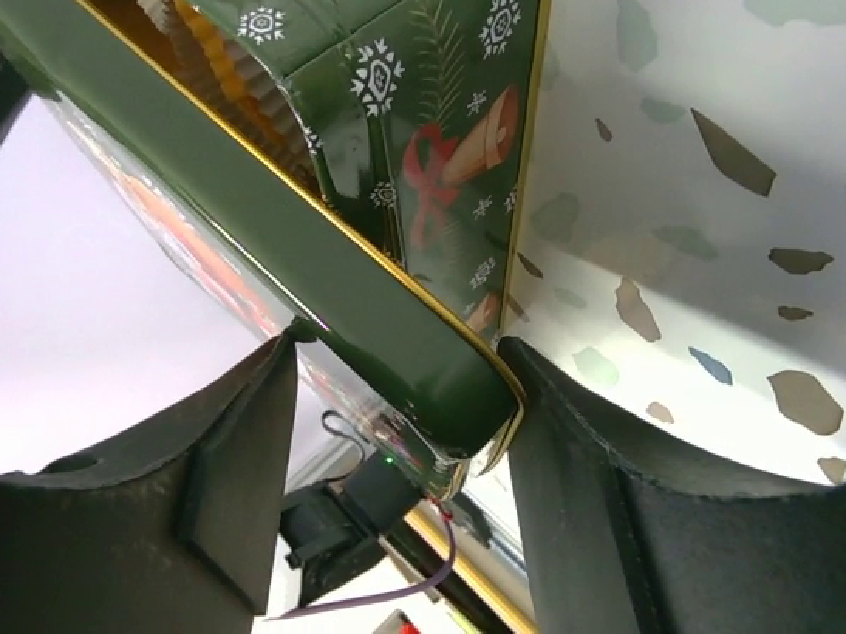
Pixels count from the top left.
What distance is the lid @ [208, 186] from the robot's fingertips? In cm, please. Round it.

Looks like 6 cm.

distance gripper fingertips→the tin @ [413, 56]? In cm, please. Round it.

7 cm in a straight line.

